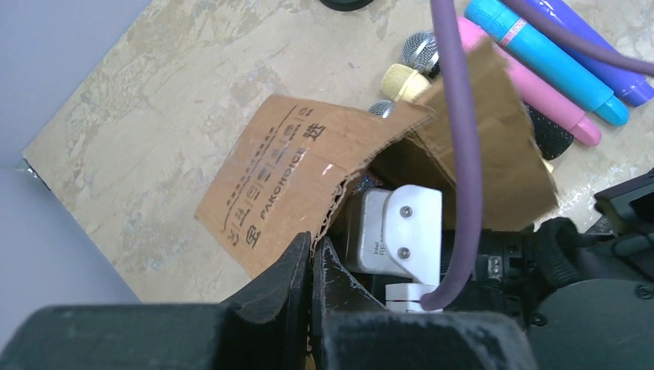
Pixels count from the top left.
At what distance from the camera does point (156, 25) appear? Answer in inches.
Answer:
Approximately 21.0 in.
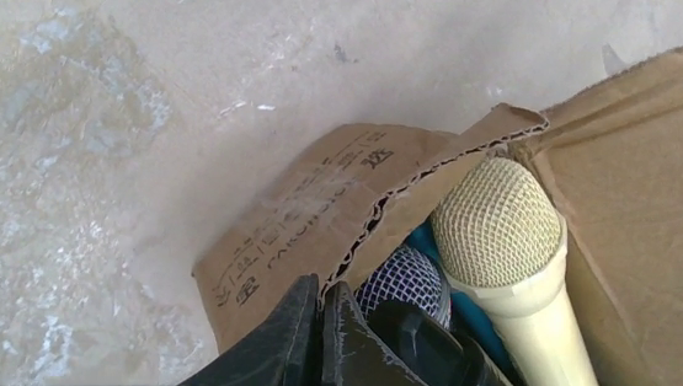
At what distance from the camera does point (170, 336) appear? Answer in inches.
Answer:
Approximately 11.9 in.
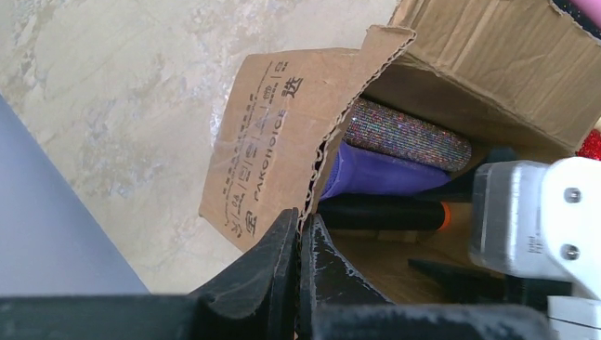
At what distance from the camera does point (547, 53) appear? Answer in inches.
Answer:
Approximately 8.4 in.
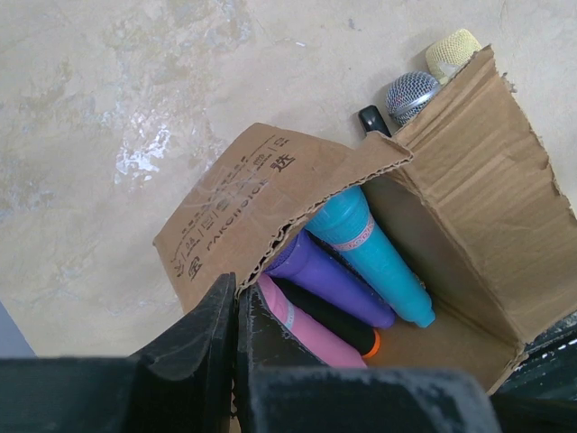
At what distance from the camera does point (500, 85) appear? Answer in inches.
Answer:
Approximately 7.4 in.
